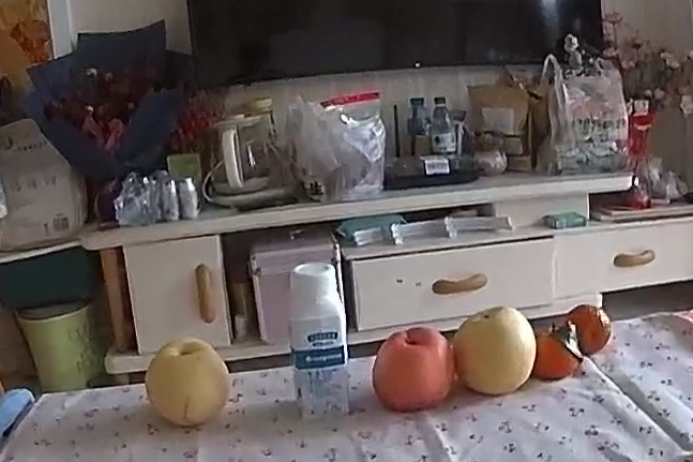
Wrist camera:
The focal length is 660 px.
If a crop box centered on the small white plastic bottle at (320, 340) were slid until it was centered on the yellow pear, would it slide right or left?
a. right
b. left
b.

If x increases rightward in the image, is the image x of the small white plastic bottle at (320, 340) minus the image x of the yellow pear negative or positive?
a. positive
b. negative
a.

